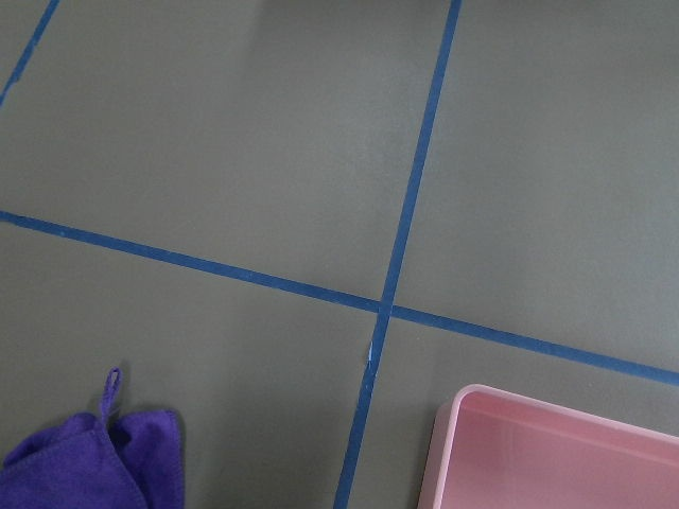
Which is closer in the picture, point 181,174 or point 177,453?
point 177,453

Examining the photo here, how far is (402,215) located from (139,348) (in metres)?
0.247

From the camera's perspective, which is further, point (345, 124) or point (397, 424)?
point (345, 124)

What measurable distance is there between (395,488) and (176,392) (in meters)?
0.185

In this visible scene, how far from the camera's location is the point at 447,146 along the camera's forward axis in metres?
0.449

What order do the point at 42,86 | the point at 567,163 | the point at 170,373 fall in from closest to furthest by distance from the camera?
the point at 170,373, the point at 567,163, the point at 42,86

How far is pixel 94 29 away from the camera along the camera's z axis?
0.492 m

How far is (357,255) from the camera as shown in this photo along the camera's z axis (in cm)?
42.1

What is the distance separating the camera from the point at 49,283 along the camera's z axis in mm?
418

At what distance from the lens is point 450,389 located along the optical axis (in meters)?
0.388

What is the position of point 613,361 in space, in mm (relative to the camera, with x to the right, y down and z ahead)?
(219, 87, 393)

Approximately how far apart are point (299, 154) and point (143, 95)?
163 mm

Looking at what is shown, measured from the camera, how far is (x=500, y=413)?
0.368 meters

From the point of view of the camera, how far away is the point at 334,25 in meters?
0.488

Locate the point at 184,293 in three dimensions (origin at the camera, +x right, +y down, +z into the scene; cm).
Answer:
(-13.2, 3.4, 41.4)

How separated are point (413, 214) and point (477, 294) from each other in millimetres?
88

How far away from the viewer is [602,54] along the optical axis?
474 millimetres

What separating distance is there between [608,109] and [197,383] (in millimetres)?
440

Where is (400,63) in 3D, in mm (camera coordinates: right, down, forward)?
(58, -184, 475)

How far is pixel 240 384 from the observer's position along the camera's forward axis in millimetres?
392

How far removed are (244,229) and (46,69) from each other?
0.265 metres

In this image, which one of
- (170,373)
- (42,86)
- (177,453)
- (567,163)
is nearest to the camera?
(177,453)

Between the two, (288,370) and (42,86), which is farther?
(42,86)
